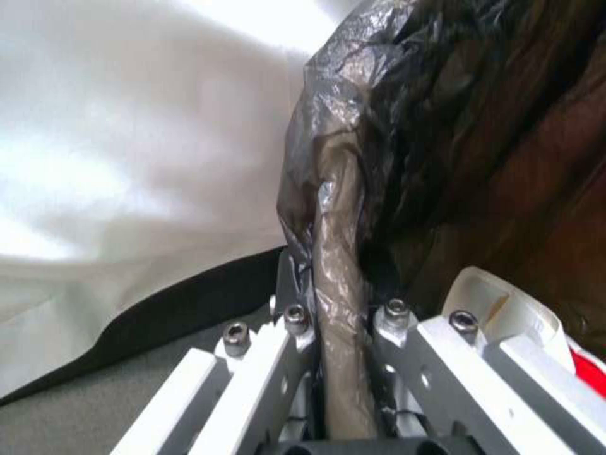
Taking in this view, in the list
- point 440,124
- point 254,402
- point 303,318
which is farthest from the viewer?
point 440,124

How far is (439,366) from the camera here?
78 millimetres

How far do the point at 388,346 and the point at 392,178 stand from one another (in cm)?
5.6

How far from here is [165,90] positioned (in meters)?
0.16

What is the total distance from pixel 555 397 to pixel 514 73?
0.12m

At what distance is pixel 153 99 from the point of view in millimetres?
158

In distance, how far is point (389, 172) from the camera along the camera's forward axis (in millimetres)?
124

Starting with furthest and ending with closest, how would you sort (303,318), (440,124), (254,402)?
(440,124) → (303,318) → (254,402)

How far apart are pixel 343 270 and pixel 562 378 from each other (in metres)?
0.06

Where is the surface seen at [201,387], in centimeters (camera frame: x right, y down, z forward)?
(-2.6, 3.1, 7.9)

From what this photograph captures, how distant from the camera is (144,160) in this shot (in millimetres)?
167

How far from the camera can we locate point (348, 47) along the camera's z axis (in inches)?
4.46

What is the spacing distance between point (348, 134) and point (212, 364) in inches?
2.80

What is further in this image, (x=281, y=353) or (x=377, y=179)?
(x=377, y=179)

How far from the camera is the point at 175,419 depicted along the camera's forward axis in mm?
70

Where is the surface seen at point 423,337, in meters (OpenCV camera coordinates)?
(0.033, 0.022, 0.083)

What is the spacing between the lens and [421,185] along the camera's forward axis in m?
0.15

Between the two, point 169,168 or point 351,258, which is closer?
point 351,258

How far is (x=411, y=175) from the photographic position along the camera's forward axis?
0.460 ft

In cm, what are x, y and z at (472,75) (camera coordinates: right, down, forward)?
(7.2, -4.9, 12.8)

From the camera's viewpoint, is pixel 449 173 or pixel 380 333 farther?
pixel 449 173

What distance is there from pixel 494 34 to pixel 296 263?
0.11 metres

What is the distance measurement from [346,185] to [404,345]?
4.4cm
